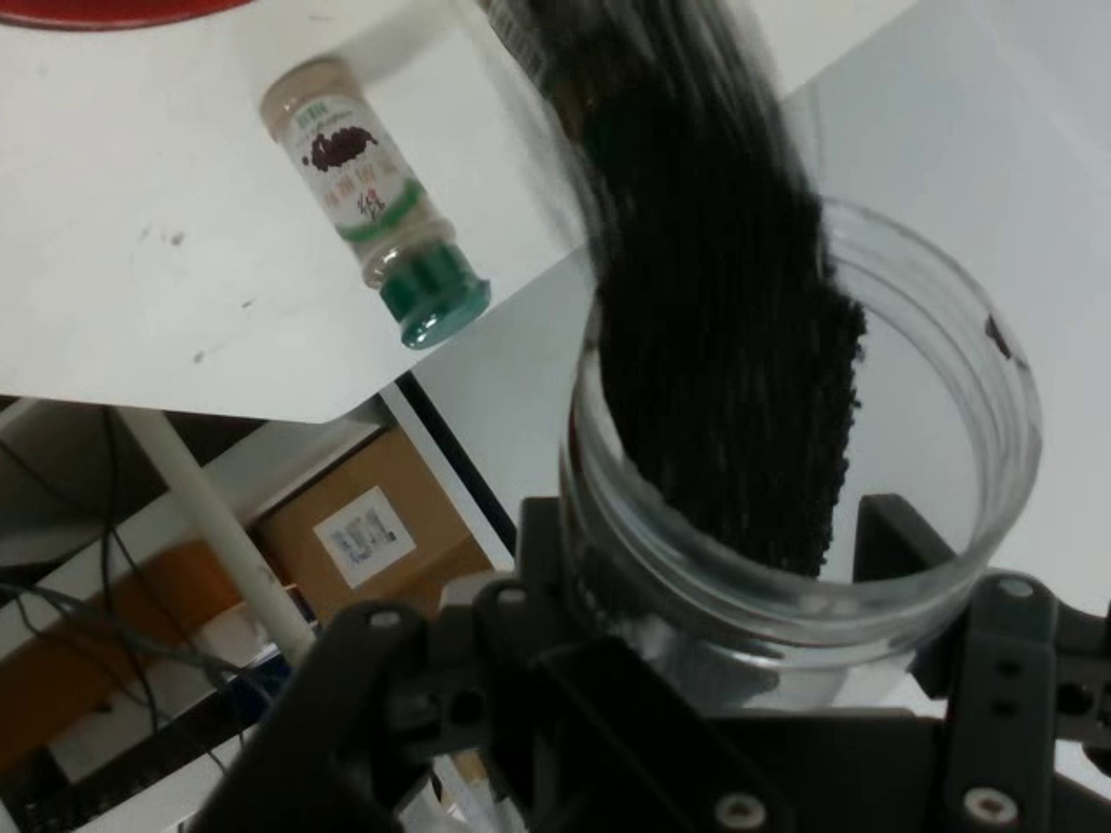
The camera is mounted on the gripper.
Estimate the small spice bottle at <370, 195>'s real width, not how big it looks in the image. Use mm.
33 mm
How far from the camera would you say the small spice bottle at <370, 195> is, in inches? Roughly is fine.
14 in
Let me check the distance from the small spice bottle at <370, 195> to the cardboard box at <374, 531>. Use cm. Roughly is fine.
102 cm
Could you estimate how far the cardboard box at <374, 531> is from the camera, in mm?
1342 mm
